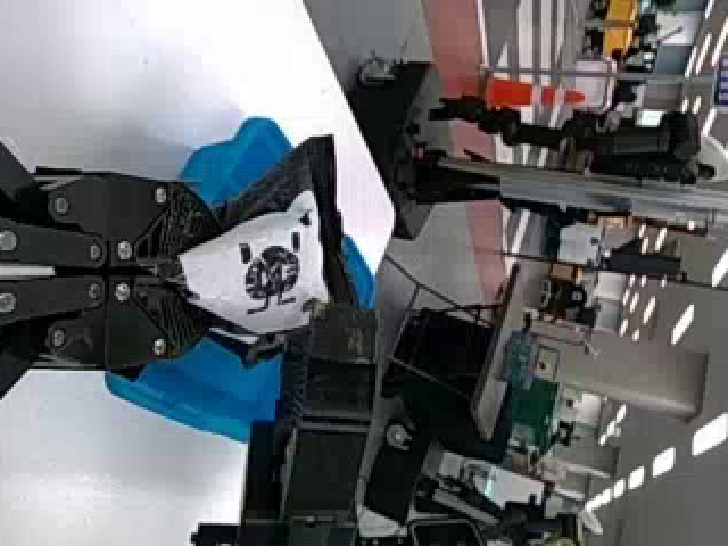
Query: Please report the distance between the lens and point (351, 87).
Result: 2.06 metres or so.
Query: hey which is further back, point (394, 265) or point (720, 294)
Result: That's point (720, 294).
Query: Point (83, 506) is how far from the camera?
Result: 0.40 metres or so.
